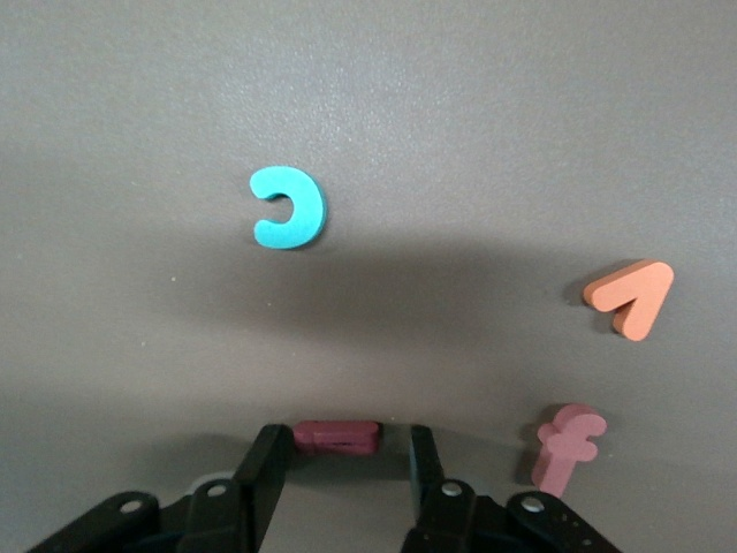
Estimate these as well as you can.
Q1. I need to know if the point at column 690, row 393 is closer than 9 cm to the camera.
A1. Nope

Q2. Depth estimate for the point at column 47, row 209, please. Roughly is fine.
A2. 14 cm

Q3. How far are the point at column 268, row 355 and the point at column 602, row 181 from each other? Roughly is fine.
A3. 12 cm

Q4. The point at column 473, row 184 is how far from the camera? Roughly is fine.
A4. 14 cm

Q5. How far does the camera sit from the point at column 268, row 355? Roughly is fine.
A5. 15 cm

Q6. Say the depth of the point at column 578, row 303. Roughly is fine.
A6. 14 cm

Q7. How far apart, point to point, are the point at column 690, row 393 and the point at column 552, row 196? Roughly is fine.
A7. 8 cm

